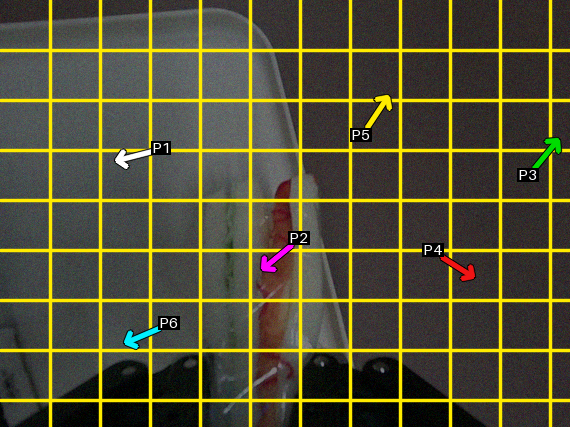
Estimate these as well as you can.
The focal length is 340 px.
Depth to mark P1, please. It's 19.7 centimeters away.
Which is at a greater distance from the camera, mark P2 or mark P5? Mark P5 is farther.
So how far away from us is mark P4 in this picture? Close to 25.6 centimeters.
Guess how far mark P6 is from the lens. I'd say 19.1 centimeters.
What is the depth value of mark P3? It's roughly 28.8 centimeters from the lens.
